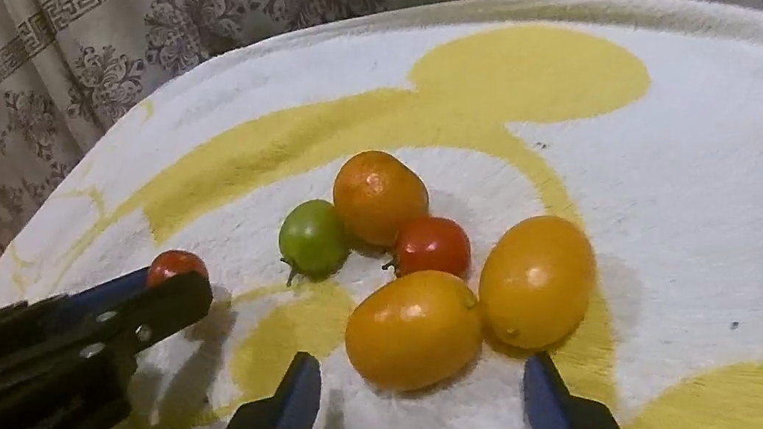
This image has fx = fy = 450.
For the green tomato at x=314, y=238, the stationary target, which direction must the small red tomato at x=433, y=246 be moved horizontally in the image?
left
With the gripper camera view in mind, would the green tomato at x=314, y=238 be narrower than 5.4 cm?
yep
